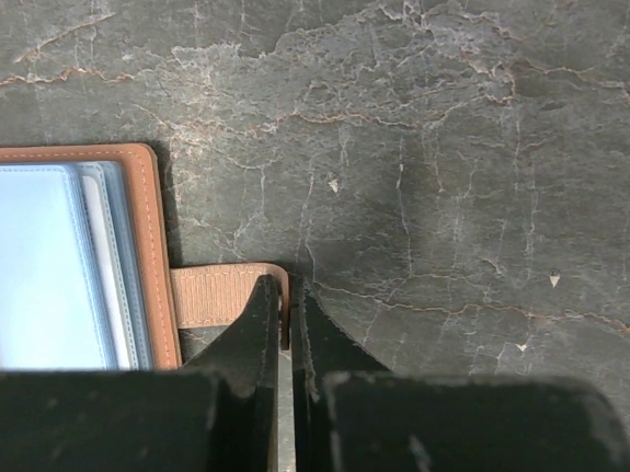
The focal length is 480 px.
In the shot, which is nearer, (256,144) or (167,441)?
(167,441)

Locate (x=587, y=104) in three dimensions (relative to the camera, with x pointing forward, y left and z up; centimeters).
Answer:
(13.1, -7.4, 3.6)

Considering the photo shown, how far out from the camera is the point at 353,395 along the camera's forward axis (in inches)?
1.33

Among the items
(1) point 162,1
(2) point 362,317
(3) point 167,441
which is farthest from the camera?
(2) point 362,317

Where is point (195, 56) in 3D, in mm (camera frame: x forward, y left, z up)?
(136, 35, 53)

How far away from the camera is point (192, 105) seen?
0.14 meters

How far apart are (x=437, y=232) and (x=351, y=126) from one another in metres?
0.04

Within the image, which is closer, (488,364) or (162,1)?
(162,1)

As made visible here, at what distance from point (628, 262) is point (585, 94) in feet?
0.17

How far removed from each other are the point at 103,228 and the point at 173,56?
0.183 ft

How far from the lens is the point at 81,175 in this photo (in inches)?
5.42

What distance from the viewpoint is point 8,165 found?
139 mm

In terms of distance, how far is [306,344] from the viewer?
9.1 centimetres

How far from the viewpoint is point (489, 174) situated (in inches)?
5.46

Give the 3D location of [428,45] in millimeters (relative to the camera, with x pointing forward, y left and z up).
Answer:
(130, -31, 52)

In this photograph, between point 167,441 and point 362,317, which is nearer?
point 167,441

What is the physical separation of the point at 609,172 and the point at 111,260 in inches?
5.86

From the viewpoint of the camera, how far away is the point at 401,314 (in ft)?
0.50

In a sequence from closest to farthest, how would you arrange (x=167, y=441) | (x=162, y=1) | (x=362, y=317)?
1. (x=167, y=441)
2. (x=162, y=1)
3. (x=362, y=317)

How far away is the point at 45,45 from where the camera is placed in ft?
0.45

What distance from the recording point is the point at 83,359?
155 millimetres

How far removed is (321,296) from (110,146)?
0.08 metres

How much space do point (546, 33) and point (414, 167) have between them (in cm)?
4.8
